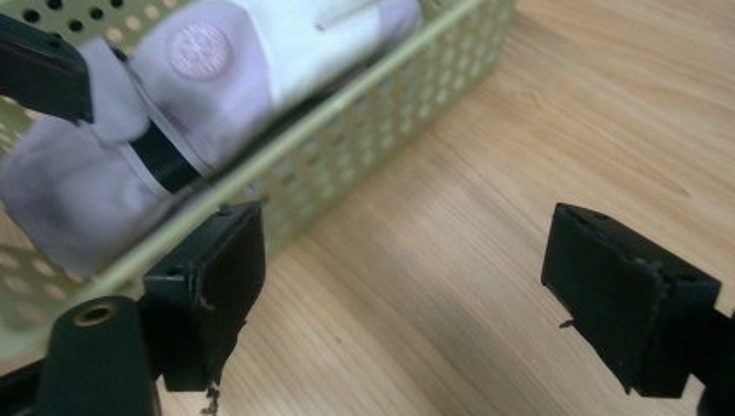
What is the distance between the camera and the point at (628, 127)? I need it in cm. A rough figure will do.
About 22 cm.

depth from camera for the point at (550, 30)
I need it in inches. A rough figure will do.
About 10 in.

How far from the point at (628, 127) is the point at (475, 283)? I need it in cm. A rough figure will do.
About 14 cm.

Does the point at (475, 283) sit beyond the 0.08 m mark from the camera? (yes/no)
Yes.

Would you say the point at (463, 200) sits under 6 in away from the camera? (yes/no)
No.

